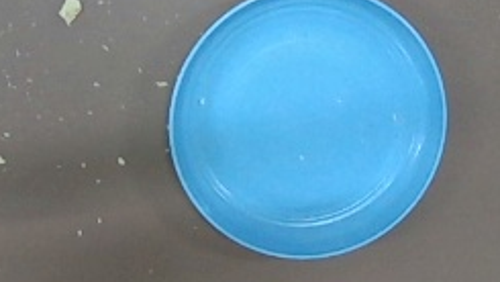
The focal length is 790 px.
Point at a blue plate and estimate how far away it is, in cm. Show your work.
Position in the image: (307, 121)
Edge pixels: (209, 220), (405, 23)
Span in the image = sqrt((405 - 209)^2 + (220 - 23)^2) = 278 px
True span ≈ 19.9 cm
Depth = focal length * true span / span in the image = 790 * 19.9 / 278 = 56.6 cm
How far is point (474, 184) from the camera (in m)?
0.601
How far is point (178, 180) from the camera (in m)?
0.591
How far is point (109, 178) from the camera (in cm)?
58.8
